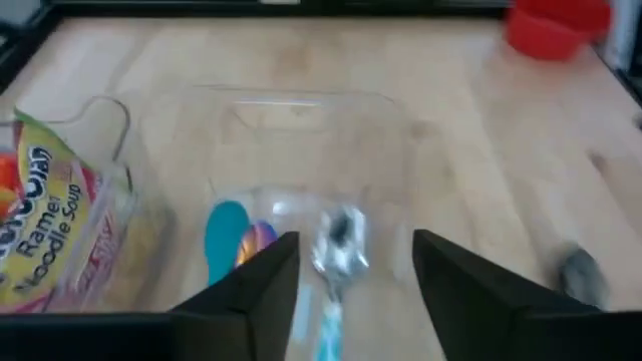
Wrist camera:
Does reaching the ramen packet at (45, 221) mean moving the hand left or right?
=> Left.
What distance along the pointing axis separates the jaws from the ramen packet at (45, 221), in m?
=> Approximately 0.052 m.
